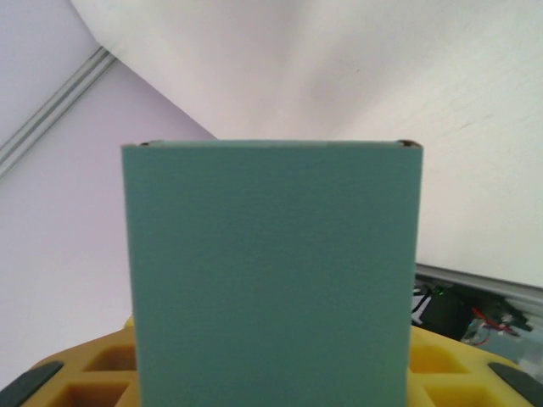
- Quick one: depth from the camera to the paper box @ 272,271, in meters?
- about 0.051 m
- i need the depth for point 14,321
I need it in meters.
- about 0.651 m
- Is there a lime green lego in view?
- no
